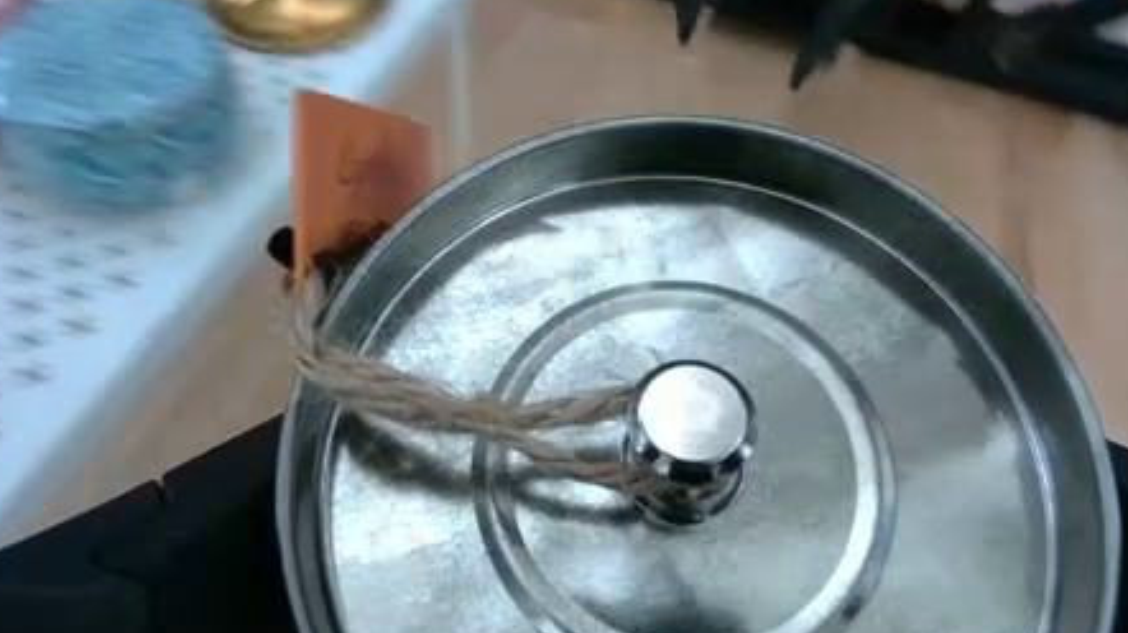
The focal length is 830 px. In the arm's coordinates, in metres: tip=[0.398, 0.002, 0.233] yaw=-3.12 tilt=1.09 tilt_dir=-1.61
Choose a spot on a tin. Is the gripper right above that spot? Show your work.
Tin: at (690, 435)
Going straight down, the gripper lands at: (658, 420)
Gap right in the picture ≈ -0.003 m
Gap up in the picture ≈ -0.019 m
Picture right, in the arm's axes = (cos(yaw), sin(yaw)) = (cos(-3.12), sin(-3.12)) = (-1.000, -0.022)
Picture up, in the arm's axes = (-sin(yaw), cos(yaw)) = (0.022, -1.000)
Move = gap right × picture right + gap up × picture up = -0.003 × (-1.000, -0.022) + (-0.019) × (0.022, -1.000) = (0.003, 0.019) m
Target = tip + move = (0.398, 0.002) + (0.003, 0.019) = (0.401, 0.021) m
Length of the move = √(0.003² + 0.019²) = 0.019 m
Lined up (within 0.02 m)? 0.019 < 0.02, so yes
